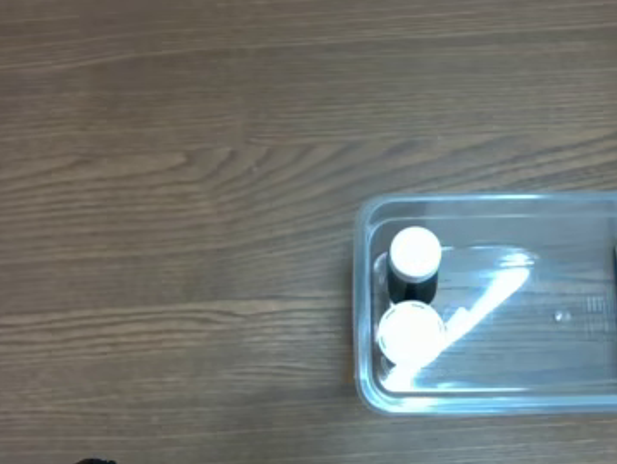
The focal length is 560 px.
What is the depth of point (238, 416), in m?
0.411
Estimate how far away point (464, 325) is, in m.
0.430
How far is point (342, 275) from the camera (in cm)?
43.3
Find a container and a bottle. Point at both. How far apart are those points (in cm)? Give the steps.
Container: at (526, 302), depth ≈ 43.5 cm
Bottle: at (414, 256), depth ≈ 31.7 cm
Offset across the image ≈ 9.7 cm
Depth offset = 43.5 − 31.7 = 11.8 cm
Total distance = √(offset across the image² + depth offset²) = √(9.7² + 11.8²) = 15.3 cm
